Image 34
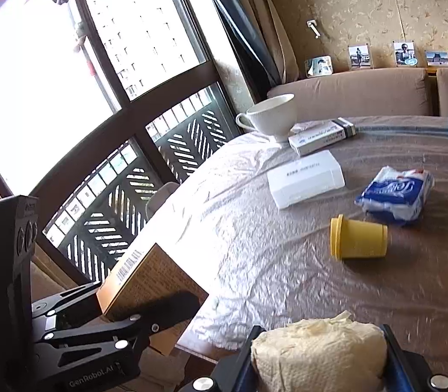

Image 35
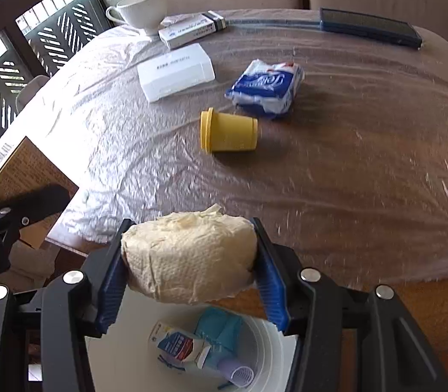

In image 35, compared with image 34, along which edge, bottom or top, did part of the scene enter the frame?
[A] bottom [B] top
[A]
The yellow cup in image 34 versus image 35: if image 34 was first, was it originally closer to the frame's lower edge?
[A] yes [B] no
[A]
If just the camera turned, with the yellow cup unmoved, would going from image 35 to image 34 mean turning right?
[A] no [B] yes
[A]
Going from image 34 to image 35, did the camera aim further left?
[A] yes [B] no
[B]
